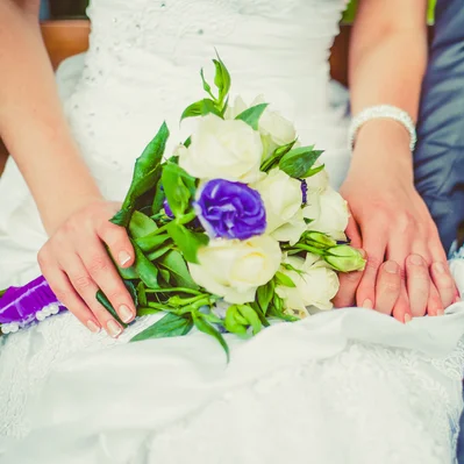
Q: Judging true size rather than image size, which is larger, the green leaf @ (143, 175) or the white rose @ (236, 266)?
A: the green leaf
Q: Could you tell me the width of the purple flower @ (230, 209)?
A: about 5.6 centimetres
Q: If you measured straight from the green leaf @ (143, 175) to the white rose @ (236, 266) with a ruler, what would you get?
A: about 13.7 centimetres
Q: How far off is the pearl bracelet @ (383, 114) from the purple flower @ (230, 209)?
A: about 37.2 centimetres
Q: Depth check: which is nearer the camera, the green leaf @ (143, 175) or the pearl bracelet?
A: the green leaf
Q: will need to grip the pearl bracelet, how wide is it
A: about 5.8 centimetres
